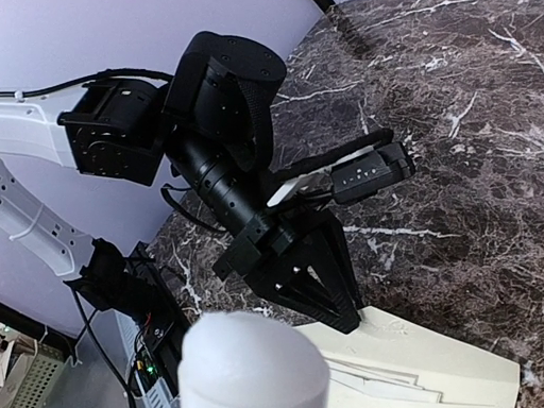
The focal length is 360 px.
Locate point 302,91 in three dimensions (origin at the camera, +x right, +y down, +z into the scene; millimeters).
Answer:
(54, -196, 617)

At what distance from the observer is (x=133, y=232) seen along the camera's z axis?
72.0 cm

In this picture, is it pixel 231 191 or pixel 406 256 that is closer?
pixel 231 191

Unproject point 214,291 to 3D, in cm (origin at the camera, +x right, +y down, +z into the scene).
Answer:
(-7.6, 11.6, 46.7)

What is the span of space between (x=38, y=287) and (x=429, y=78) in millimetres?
795

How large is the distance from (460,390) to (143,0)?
2.551ft

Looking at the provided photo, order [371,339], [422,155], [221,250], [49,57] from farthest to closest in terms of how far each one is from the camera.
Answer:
1. [49,57]
2. [221,250]
3. [422,155]
4. [371,339]

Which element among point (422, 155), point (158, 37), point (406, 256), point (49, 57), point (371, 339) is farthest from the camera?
point (158, 37)

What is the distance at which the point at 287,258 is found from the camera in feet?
0.805

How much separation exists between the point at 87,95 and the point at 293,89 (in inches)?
17.43

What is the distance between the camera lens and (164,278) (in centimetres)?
57.8

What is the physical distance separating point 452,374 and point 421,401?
0.030 m

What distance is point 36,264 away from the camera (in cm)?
62.8

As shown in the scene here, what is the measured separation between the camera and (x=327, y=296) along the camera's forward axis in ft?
0.870

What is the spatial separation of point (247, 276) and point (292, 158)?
293 mm

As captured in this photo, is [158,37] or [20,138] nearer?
[20,138]

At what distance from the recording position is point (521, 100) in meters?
0.303

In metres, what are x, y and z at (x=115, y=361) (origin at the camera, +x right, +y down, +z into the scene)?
(-0.264, 0.265, 0.535)

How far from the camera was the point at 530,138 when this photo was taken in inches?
10.86

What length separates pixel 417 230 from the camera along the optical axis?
1.036ft

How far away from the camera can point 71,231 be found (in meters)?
0.437

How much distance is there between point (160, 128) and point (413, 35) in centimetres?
42.9

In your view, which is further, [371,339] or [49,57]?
[49,57]
